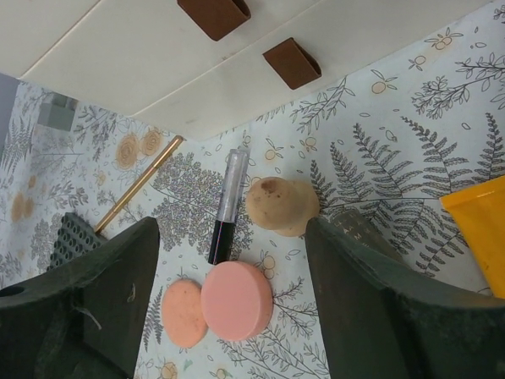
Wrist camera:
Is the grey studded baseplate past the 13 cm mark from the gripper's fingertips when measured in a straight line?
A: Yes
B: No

A: Yes

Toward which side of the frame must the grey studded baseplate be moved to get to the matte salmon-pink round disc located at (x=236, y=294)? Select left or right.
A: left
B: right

B: right

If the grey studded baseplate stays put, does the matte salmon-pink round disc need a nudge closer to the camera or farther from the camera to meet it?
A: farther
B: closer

A: farther

